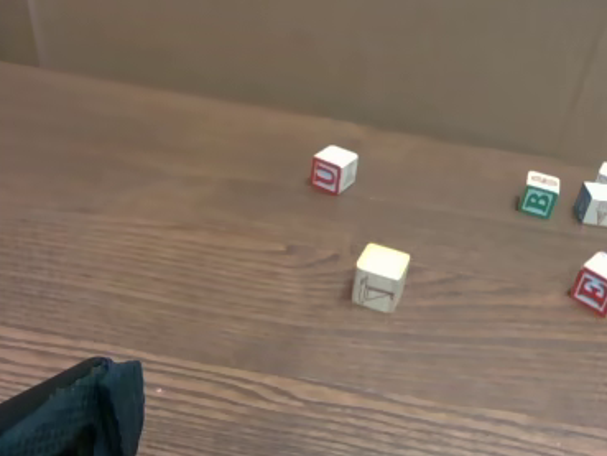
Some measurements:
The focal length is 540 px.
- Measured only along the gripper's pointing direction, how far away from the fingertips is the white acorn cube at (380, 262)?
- 227 mm
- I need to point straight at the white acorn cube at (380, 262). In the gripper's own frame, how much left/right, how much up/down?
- left: 3 mm / down: 119 mm
